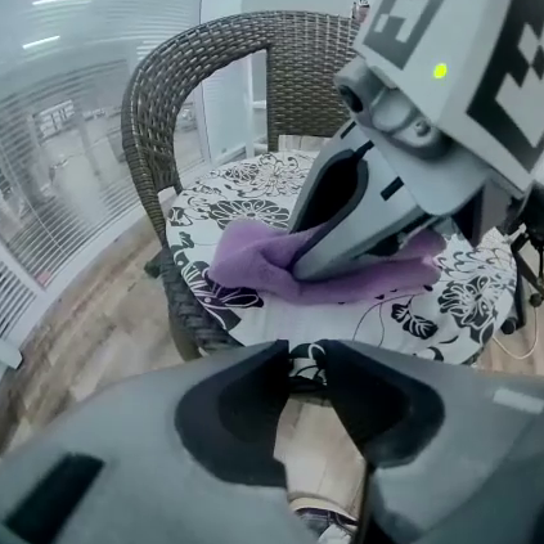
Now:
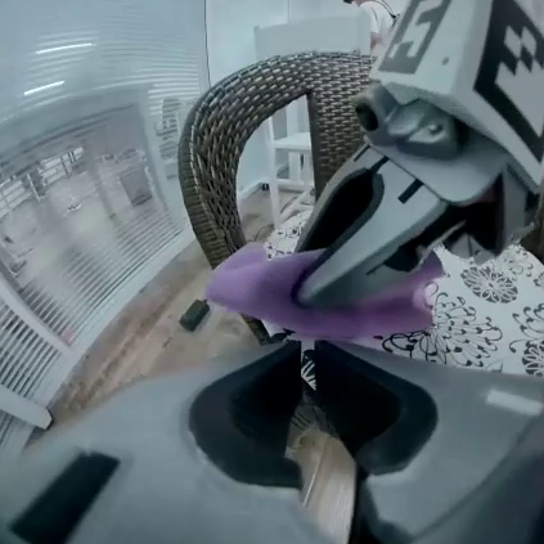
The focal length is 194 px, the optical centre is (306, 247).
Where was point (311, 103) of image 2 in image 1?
[270, 57]
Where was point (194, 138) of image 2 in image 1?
[140, 78]
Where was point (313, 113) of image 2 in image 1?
[270, 66]
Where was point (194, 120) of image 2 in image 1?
[143, 66]
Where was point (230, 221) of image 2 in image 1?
[161, 146]
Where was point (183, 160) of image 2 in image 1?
[127, 94]
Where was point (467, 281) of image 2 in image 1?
hidden
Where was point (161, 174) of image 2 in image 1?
hidden
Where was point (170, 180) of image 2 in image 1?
hidden
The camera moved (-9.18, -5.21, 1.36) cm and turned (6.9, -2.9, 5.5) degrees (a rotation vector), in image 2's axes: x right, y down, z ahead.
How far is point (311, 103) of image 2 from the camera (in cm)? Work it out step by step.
Same point in image 1: (270, 57)
Lens distortion: too large to triangulate
Estimated depth ~ 29.7 cm
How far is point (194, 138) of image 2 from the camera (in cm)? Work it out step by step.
Same point in image 1: (140, 78)
Lens distortion: too large to triangulate
Estimated depth ~ 15.2 cm
